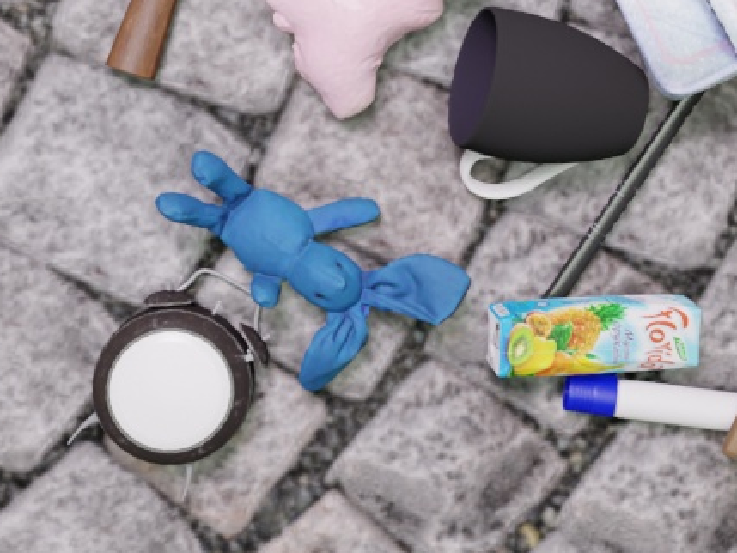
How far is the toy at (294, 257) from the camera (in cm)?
90.2
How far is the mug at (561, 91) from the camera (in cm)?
91.9
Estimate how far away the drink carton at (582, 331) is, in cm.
93.1
